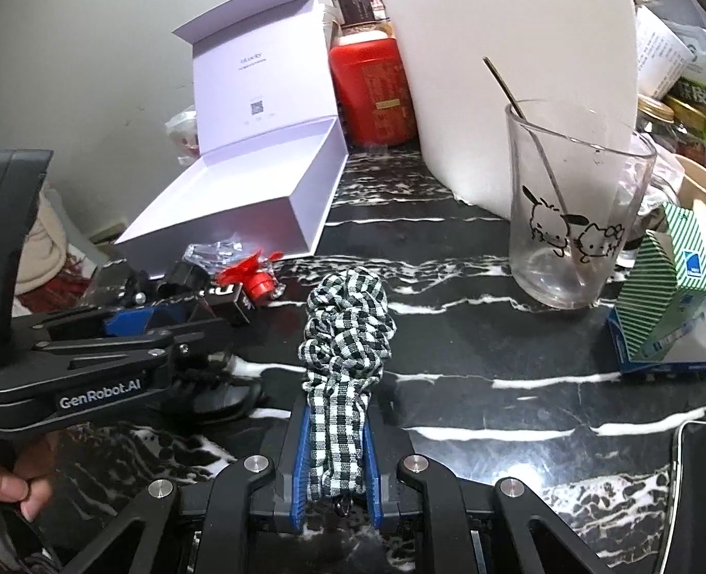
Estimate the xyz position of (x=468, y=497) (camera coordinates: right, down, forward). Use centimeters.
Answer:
(3.1, 5.3, 6.4)

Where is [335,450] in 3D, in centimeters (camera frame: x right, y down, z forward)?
(-0.5, 5.5, 9.8)

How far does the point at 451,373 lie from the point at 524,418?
0.182ft

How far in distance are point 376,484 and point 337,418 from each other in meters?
0.038

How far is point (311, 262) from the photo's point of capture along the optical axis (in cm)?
28.3

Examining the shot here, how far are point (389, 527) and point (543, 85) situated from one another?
24.6 centimetres

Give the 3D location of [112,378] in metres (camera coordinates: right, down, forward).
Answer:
(-0.095, 0.034, 0.096)

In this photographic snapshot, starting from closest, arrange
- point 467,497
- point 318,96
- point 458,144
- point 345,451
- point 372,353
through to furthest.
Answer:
1. point 467,497
2. point 345,451
3. point 372,353
4. point 458,144
5. point 318,96

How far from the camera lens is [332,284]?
13.8 centimetres

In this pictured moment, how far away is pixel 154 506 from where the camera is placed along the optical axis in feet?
0.166

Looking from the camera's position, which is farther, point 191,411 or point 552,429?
point 191,411

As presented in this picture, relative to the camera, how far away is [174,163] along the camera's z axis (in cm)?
69.7

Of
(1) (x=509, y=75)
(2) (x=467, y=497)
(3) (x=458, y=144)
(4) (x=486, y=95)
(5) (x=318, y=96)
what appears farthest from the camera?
(5) (x=318, y=96)

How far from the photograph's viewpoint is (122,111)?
1.859 ft

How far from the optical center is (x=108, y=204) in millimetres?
792

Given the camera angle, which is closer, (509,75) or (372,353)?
(372,353)

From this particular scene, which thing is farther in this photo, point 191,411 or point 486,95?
point 486,95

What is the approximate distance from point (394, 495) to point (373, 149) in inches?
17.11

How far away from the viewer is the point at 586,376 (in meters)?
0.158

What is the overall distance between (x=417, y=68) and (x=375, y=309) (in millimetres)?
281

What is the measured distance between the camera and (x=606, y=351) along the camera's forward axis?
166 millimetres

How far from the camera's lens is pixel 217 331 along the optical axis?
0.168 m

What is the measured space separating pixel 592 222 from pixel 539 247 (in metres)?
0.044
